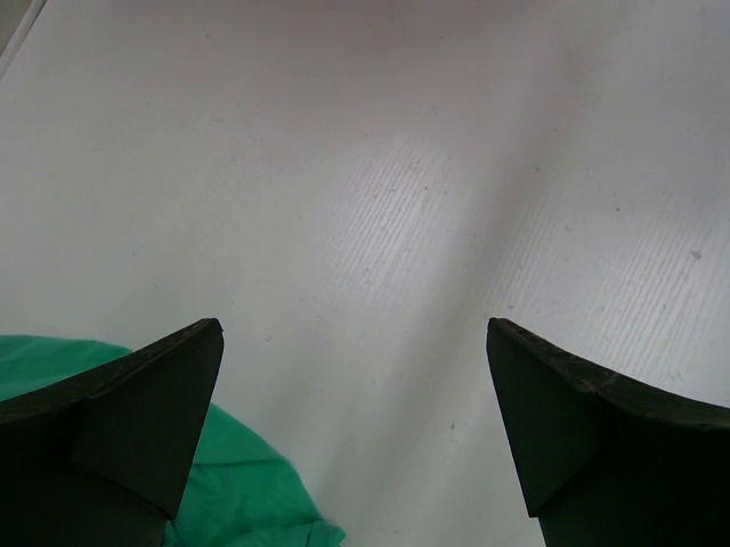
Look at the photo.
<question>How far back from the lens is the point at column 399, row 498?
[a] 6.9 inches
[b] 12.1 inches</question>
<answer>[b]</answer>
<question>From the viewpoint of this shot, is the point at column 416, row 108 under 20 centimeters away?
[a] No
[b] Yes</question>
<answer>[a]</answer>
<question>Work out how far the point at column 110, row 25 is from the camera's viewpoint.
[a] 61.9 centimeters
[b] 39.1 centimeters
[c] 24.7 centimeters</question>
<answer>[b]</answer>
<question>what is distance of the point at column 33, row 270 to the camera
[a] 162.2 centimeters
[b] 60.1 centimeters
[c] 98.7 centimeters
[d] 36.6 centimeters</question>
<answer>[d]</answer>
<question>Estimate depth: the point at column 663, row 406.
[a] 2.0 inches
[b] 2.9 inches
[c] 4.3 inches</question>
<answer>[b]</answer>
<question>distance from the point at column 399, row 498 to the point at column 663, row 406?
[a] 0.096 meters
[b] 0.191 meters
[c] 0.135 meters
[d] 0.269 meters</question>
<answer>[d]</answer>
